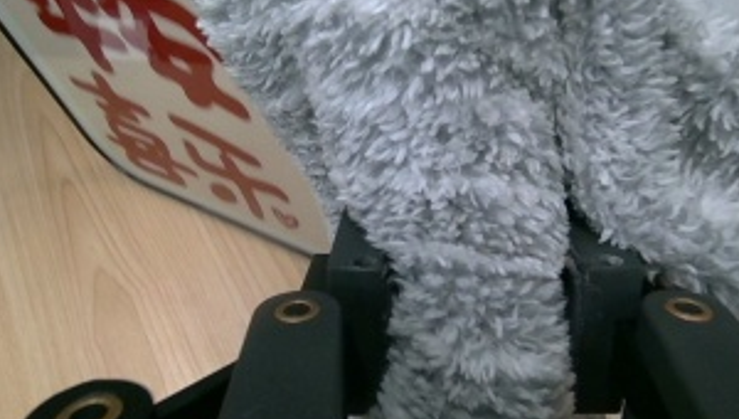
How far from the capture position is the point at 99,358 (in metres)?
0.244

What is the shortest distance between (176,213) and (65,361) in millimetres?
79

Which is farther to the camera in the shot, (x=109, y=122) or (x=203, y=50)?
(x=109, y=122)

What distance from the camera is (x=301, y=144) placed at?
0.092 metres

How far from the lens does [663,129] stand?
2.94 inches

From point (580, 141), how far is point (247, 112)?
0.367 ft

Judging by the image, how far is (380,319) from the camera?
78 mm

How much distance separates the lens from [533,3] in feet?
0.233

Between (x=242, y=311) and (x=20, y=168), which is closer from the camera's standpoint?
(x=242, y=311)

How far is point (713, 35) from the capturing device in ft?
0.223

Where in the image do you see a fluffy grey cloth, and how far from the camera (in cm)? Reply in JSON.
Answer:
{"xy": [476, 149], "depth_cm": 7.5}

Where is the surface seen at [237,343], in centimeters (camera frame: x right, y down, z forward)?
(-5.3, 5.5, 22.6)

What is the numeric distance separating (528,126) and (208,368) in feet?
0.625

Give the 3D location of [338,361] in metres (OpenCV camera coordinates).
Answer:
(-0.003, 0.018, 0.064)

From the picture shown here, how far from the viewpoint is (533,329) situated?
0.075m

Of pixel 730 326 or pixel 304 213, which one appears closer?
pixel 730 326

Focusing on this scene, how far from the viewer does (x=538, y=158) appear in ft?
0.250

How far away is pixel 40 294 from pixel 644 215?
27.5 centimetres
